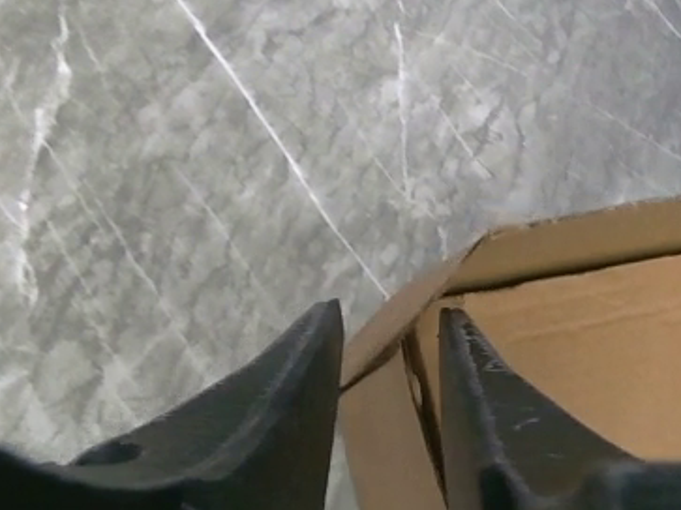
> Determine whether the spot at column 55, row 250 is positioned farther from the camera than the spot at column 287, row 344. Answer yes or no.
Yes.
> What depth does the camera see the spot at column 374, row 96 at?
About 33cm.
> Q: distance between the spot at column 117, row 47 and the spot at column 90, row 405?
About 15cm.
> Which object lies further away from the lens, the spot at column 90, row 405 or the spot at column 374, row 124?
The spot at column 374, row 124.
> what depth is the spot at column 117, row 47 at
About 32cm.
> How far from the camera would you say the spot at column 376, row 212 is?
About 31cm.
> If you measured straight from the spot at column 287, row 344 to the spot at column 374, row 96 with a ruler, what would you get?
About 23cm.
